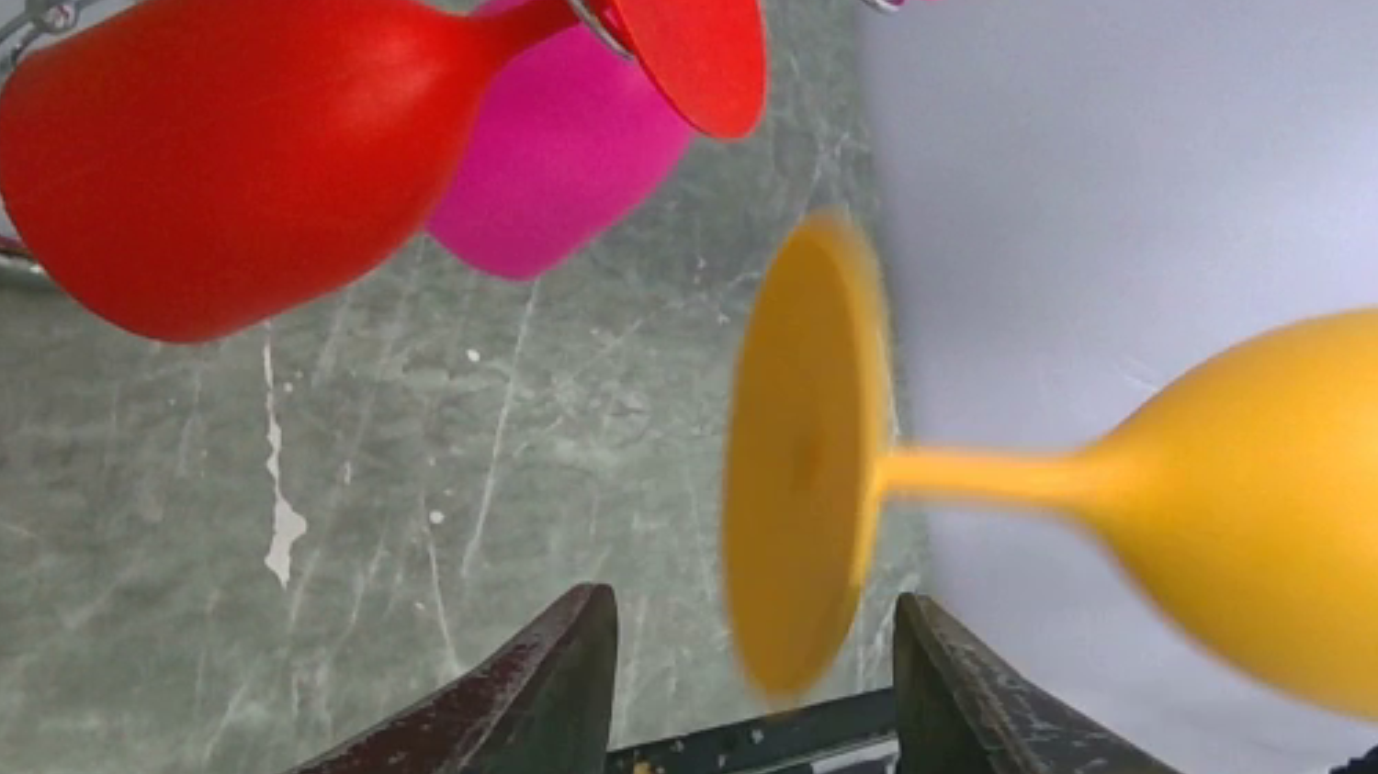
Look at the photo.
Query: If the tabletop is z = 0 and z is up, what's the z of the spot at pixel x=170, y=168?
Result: 9.0 inches
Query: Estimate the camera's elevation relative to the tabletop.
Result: 18.0 inches
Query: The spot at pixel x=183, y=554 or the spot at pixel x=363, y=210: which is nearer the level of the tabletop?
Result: the spot at pixel x=183, y=554
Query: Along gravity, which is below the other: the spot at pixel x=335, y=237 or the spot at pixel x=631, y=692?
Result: the spot at pixel x=631, y=692
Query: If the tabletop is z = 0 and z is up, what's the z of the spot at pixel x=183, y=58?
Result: 9.3 inches
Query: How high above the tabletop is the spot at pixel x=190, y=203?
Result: 8.9 inches
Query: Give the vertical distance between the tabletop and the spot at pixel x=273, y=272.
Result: 8.7 inches
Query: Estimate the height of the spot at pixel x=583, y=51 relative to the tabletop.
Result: 10.1 inches
